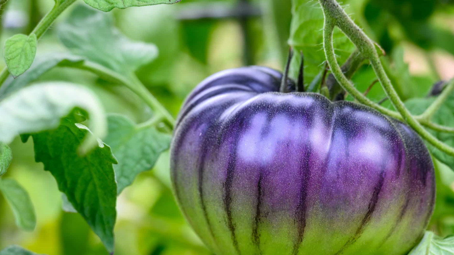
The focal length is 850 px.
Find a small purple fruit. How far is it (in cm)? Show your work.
Position in the image: (298, 180)
Edges: (175, 136), (424, 227)
Size in pixels = √((424 − 175)² + (227 − 136)²) = 265 px
True size ≈ 8.5 cm
Depth = focal length × true size / size in pixels = 850 × 8.5 / 265 = 27.3 cm
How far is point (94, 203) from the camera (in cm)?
29.2
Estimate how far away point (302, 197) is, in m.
0.27
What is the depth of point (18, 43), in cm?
26.6
